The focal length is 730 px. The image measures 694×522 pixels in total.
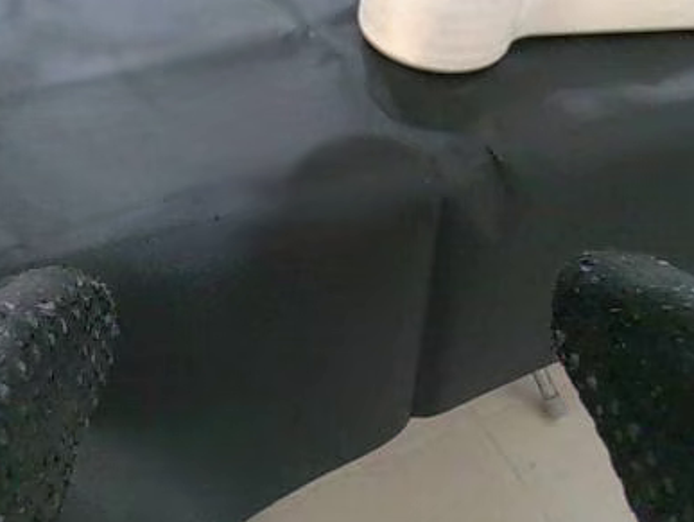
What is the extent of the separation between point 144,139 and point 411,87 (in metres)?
0.094

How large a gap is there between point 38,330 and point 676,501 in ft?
0.224

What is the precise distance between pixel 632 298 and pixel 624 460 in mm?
18

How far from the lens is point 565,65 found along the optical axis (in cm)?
27.3

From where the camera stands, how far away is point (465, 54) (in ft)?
0.830

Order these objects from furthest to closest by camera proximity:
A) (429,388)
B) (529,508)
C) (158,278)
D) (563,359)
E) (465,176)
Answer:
(529,508) → (429,388) → (465,176) → (158,278) → (563,359)

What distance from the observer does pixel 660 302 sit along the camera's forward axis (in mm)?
85

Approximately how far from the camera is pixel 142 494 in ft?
0.706

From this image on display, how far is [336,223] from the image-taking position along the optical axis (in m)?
0.220

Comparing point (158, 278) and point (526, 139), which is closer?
point (158, 278)

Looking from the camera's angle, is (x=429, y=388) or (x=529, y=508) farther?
(x=529, y=508)

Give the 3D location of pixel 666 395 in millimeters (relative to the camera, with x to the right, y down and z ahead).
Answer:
(33, 14, 79)

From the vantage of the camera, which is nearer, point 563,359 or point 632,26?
point 563,359

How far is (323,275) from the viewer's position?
224mm

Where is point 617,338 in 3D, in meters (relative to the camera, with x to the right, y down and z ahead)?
(0.032, 0.009, 0.089)

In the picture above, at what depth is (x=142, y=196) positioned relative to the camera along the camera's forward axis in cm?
20.5

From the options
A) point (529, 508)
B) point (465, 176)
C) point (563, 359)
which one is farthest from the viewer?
point (529, 508)

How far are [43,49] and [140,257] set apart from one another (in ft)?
0.311

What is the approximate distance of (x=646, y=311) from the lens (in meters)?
0.086

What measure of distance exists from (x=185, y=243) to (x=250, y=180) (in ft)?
0.090

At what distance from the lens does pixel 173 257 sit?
0.661 feet

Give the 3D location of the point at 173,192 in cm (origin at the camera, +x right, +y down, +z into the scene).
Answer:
(-5.0, -2.0, 20.7)

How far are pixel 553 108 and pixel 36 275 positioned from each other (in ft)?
0.682
